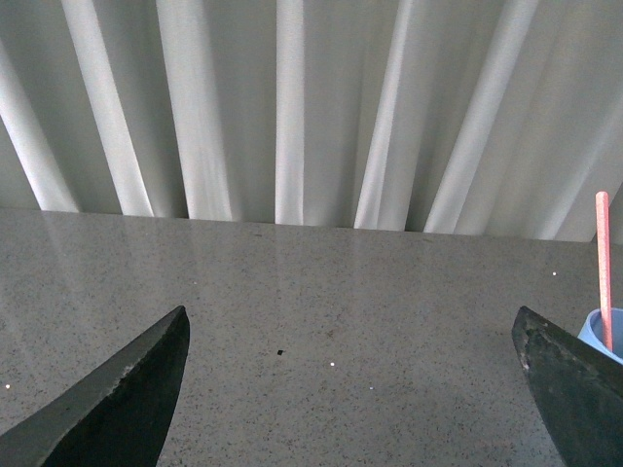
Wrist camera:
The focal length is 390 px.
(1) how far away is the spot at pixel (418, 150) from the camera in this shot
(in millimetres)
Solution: 584 millimetres or so.
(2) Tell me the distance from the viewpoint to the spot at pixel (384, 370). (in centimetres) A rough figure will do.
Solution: Close to 41 centimetres.
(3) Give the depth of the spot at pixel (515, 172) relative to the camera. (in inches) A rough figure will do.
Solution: 24 inches or so.
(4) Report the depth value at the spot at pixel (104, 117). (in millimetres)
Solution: Depth: 582 millimetres.
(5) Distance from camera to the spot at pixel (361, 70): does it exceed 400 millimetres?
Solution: yep
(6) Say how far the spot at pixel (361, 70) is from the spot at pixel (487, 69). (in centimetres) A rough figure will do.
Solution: My estimate is 17 centimetres.
